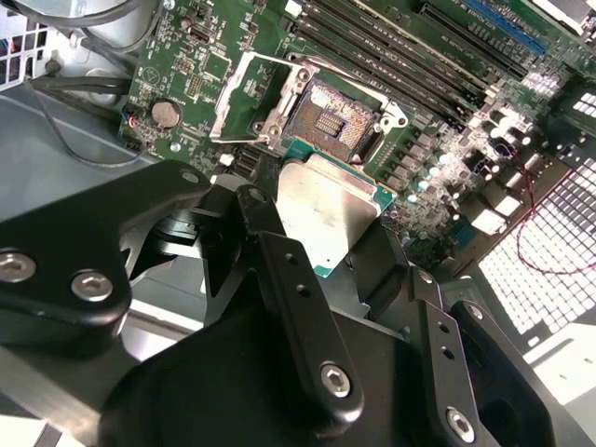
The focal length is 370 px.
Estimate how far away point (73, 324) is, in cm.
5.7
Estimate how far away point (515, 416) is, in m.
0.09
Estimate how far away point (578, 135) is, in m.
0.26
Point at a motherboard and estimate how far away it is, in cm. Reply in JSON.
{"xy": [414, 104], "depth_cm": 27.2}
